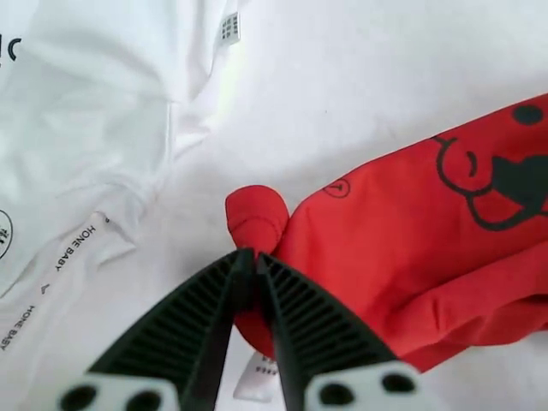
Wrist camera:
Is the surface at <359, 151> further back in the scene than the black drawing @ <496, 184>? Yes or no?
Yes
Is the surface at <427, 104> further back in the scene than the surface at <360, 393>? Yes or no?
Yes
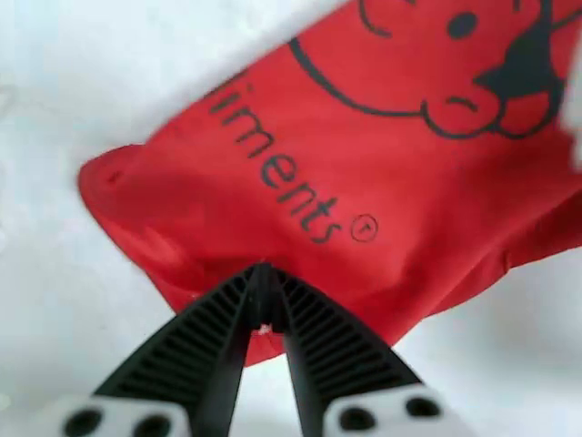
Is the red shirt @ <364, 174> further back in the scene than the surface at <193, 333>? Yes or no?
Yes
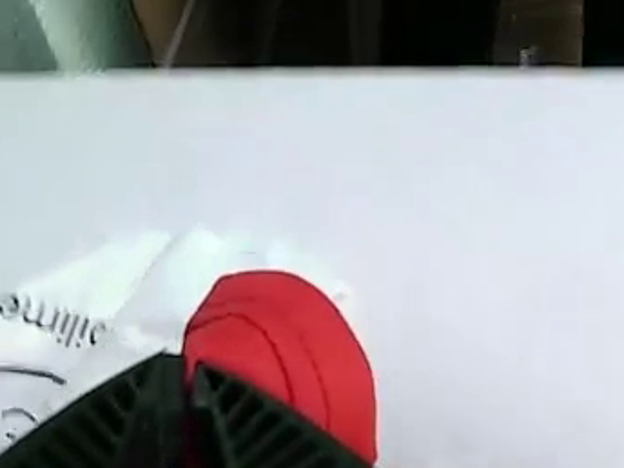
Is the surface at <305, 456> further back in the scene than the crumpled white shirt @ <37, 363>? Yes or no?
No
